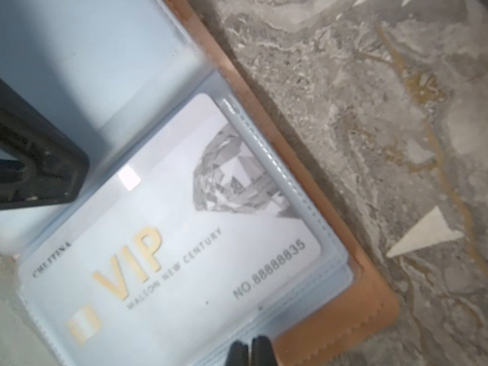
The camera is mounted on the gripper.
Input: Compute the depth of the card in camera coordinates. Use a full sentence.
Output: In this image, the depth of the card is roughly 10.6 centimeters.
Input: For a two-finger grasp, how wide is the card? Use a full sentence.
Output: The estimated width of the card is 5.5 centimeters.
Input: Sanity check: how long is the card really? Use a full sentence.
Output: Lengthwise, the card comes in at around 8.8 centimeters.
